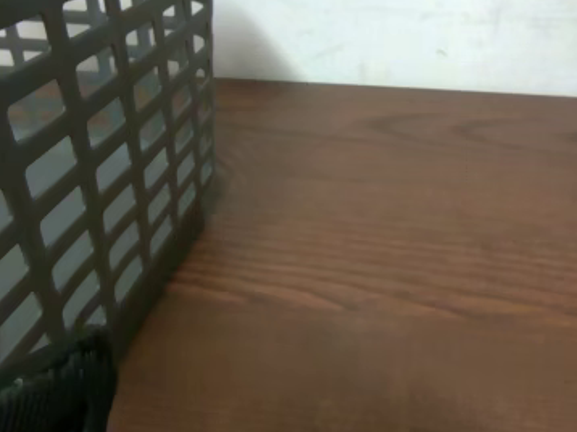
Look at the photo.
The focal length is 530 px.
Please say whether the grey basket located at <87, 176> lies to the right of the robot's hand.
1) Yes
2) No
2
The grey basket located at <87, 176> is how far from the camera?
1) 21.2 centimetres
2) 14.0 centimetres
1
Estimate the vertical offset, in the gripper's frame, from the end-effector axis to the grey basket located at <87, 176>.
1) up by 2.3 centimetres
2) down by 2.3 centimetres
2
